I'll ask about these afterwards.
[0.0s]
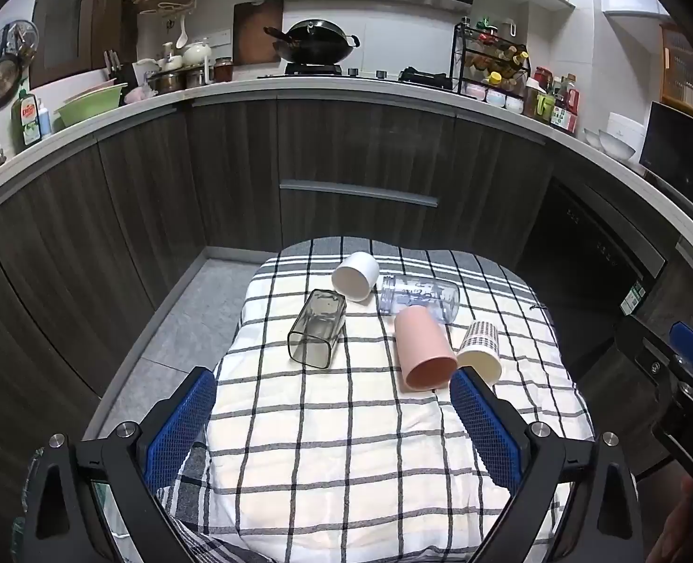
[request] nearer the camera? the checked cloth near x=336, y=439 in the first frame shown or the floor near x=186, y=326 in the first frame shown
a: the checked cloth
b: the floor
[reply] a: the checked cloth
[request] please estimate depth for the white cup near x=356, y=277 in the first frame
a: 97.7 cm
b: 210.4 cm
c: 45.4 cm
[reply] c: 45.4 cm
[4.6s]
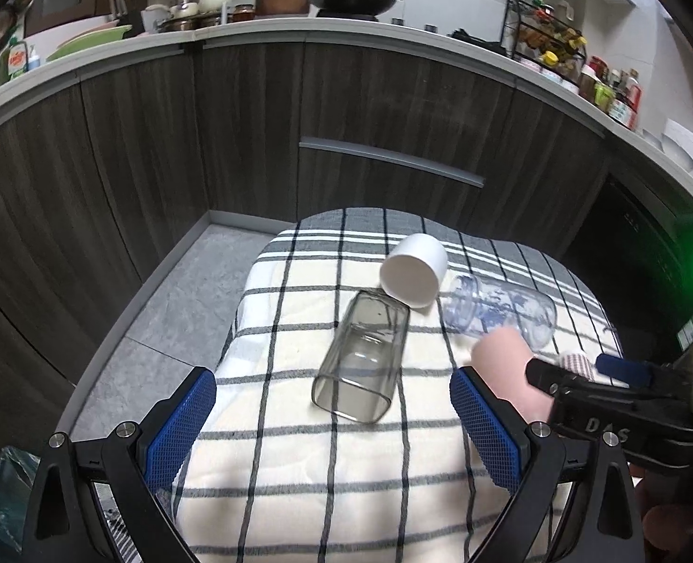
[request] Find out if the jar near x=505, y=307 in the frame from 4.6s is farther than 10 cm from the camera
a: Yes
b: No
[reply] a: Yes
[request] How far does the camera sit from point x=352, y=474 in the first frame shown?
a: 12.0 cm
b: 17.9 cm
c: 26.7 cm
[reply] c: 26.7 cm
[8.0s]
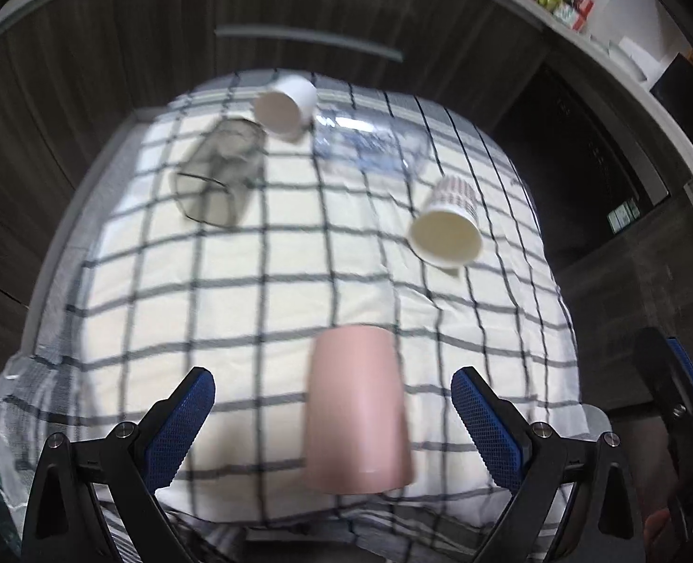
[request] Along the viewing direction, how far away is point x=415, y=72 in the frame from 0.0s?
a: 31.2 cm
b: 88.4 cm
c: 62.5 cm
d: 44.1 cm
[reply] b: 88.4 cm
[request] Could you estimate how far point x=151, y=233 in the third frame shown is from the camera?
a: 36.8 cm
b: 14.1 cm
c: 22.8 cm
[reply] c: 22.8 cm
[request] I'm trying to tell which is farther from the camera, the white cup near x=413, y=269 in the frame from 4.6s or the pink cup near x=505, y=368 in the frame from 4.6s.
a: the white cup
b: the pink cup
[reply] a: the white cup
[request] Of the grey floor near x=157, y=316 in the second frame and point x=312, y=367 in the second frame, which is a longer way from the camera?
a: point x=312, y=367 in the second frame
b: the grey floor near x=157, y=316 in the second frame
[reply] b: the grey floor near x=157, y=316 in the second frame
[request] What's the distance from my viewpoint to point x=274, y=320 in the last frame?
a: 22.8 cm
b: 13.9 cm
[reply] a: 22.8 cm
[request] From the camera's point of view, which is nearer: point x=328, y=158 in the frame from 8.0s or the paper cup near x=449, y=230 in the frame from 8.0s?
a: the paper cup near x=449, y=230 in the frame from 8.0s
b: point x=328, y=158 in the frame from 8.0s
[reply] a: the paper cup near x=449, y=230 in the frame from 8.0s
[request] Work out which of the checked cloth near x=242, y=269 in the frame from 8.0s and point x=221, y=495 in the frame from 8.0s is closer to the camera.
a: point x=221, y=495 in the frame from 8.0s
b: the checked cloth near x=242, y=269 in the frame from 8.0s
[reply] a: point x=221, y=495 in the frame from 8.0s
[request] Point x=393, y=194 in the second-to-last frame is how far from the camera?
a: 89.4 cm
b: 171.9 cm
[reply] a: 89.4 cm
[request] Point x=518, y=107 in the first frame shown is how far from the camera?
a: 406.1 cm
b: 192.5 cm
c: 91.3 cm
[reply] c: 91.3 cm
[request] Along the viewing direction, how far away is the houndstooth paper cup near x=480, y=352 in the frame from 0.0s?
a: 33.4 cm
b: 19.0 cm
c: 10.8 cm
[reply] a: 33.4 cm
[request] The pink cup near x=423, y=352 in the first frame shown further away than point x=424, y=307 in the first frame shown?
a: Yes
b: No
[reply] b: No
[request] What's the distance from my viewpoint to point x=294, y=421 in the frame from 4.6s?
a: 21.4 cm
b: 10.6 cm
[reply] a: 21.4 cm
